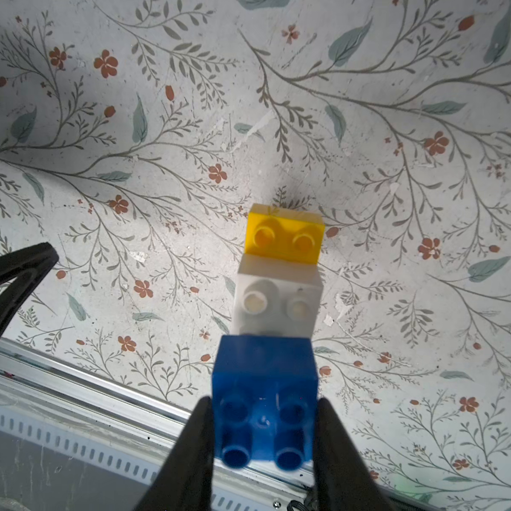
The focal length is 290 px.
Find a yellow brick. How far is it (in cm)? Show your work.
Location: (284, 239)
Edges: (246, 228), (321, 242)
Size in pixels = √((321 − 246)² + (242 − 228)²) = 76 px
Actual size ≈ 3.2 cm
Depth = focal length × actual size ÷ size in pixels = 290 × 3.2 ÷ 76 = 12.2 cm
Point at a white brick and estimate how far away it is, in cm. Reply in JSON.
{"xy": [277, 301], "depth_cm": 10.7}
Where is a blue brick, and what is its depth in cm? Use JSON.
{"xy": [264, 372], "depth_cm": 8.6}
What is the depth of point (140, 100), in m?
0.213
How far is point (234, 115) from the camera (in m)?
0.211
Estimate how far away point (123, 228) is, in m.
0.247
